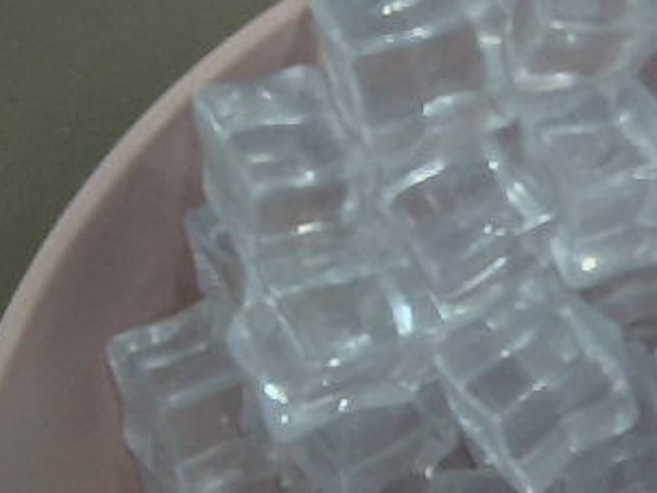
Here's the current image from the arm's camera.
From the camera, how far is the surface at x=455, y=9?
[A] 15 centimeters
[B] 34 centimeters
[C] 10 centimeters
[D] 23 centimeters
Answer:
[A]
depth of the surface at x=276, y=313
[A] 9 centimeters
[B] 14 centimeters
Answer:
[B]
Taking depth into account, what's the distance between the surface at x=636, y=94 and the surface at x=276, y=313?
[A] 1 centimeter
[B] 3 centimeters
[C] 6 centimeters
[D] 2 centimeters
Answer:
[C]
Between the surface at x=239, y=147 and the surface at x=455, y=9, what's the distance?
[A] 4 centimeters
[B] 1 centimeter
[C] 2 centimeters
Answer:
[A]
